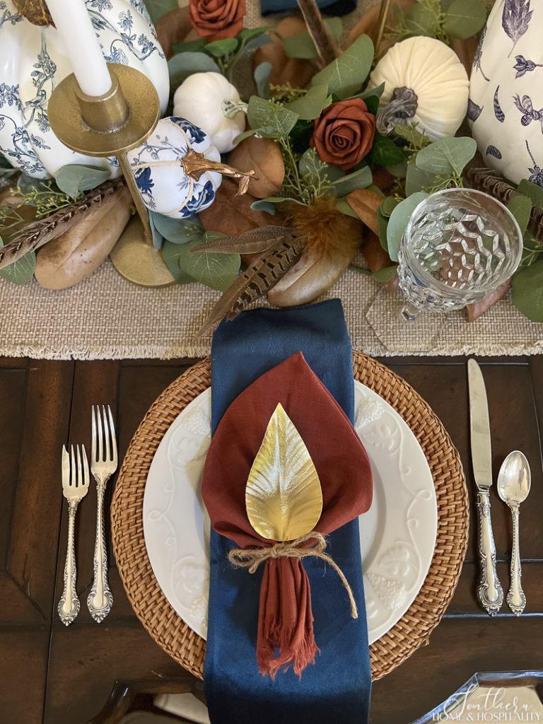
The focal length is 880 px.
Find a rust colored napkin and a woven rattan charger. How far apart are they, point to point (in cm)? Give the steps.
Rust colored napkin: pixel (334, 485), depth ≈ 78.9 cm
Woven rattan charger: pixel (439, 566), depth ≈ 78.6 cm
Difference across the image ≈ 11.7 cm
Depth difference = 78.9 - 78.6 = 0.3 cm
Total distance = √(difference across the image² + depth difference²) = √(11.7² + 0.3²) = 11.7 cm
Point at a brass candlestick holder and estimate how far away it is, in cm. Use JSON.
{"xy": [114, 139], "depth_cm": 66.4}
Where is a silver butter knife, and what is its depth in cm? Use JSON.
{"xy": [483, 489], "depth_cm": 84.3}
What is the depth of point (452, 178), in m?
0.870
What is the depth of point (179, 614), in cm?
77.8
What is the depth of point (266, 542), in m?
0.772
